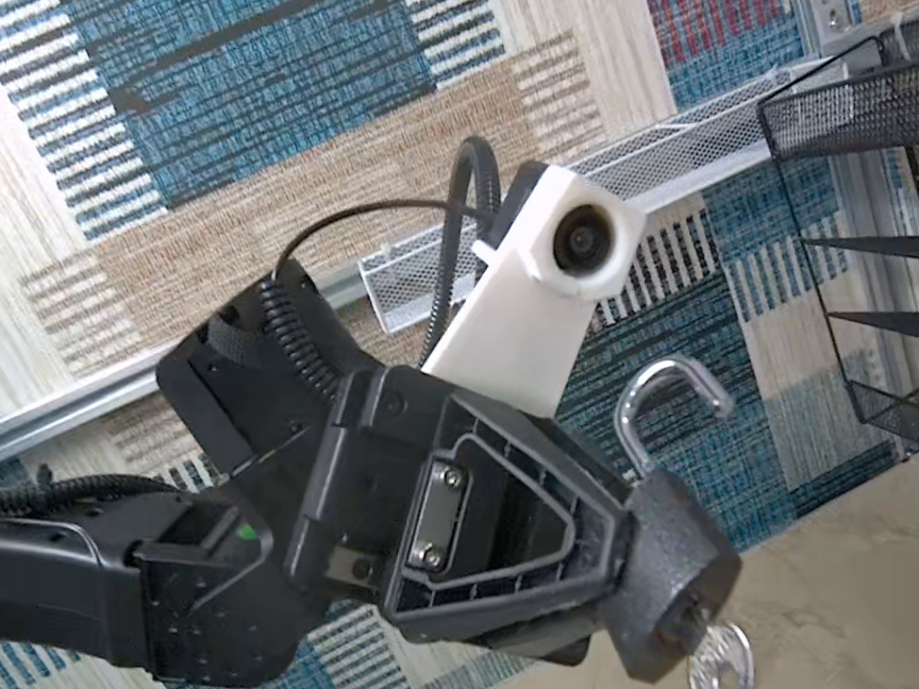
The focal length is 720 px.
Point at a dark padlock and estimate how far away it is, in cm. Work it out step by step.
Location: (674, 554)
Edge pixels: (643, 679), (696, 497)
Size in pixels = sqrt((696 - 643)**2 + (679 - 497)**2) = 190 px
Actual size ~ 3.6 cm
Distance from the camera = focal length * actual size / size in pixels = 720 * 3.6 / 190 = 13.6 cm
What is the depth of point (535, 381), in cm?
24.1
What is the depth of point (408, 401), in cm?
21.1
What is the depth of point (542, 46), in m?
0.655
